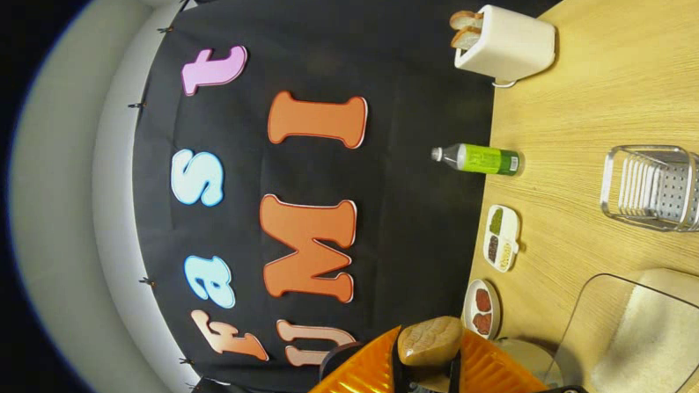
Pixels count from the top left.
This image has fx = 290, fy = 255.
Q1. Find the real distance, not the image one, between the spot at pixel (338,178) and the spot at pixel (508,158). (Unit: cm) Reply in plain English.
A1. Straight-line distance, the spot at pixel (338,178) to the spot at pixel (508,158): 44.1 cm.

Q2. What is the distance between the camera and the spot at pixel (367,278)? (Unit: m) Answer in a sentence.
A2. Relative to the camera, the spot at pixel (367,278) sits at a depth of 0.803 m.

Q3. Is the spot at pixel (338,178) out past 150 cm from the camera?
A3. Nope.

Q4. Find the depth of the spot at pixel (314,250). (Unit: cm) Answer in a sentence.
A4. Measured from the camera, the spot at pixel (314,250) is 80.2 cm away.

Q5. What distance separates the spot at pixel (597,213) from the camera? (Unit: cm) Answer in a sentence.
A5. Relative to the camera, the spot at pixel (597,213) sits at a depth of 24.9 cm.

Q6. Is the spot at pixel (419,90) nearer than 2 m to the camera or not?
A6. Yep.

